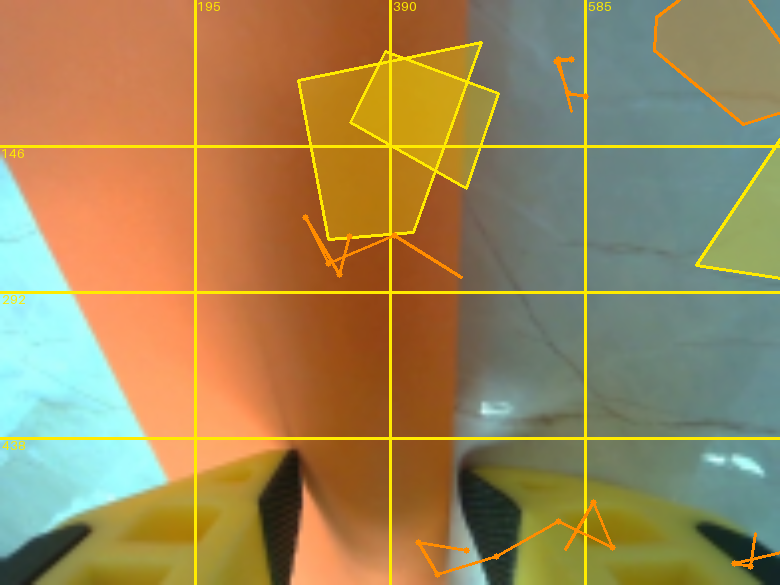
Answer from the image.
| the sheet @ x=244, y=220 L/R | Left. |
